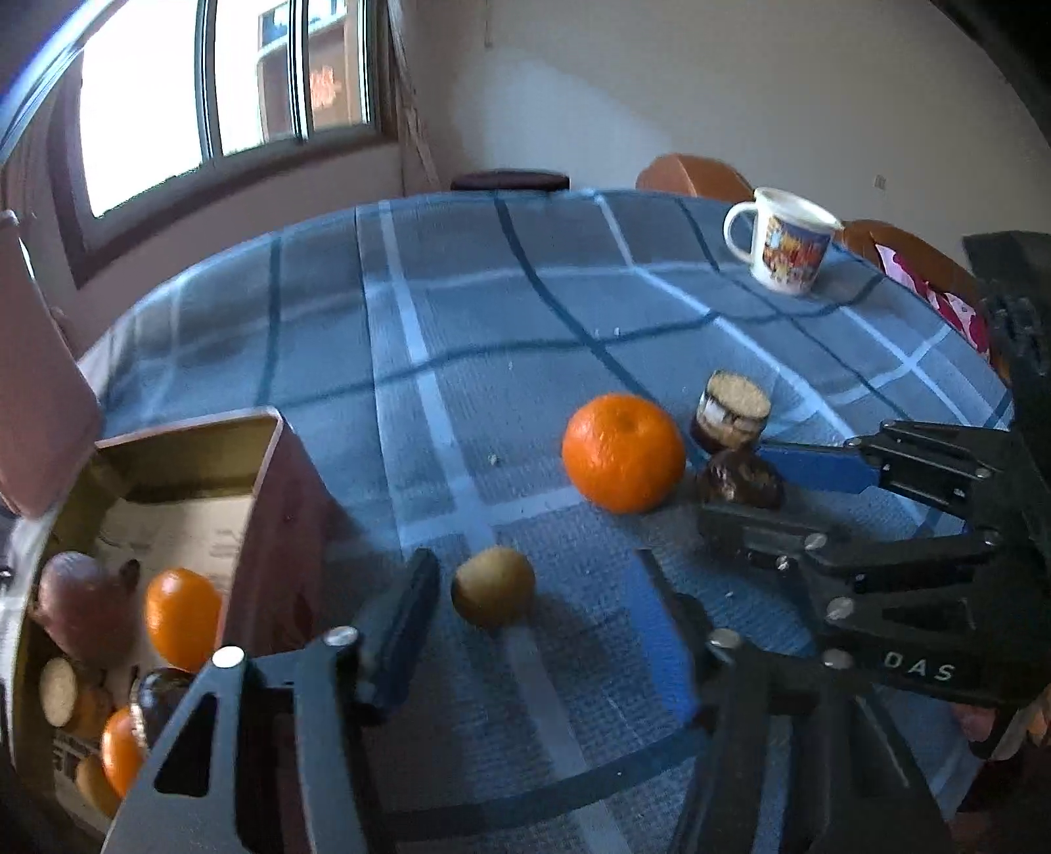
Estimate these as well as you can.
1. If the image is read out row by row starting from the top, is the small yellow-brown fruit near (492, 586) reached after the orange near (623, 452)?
yes
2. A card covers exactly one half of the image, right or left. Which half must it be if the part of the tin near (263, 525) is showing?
right
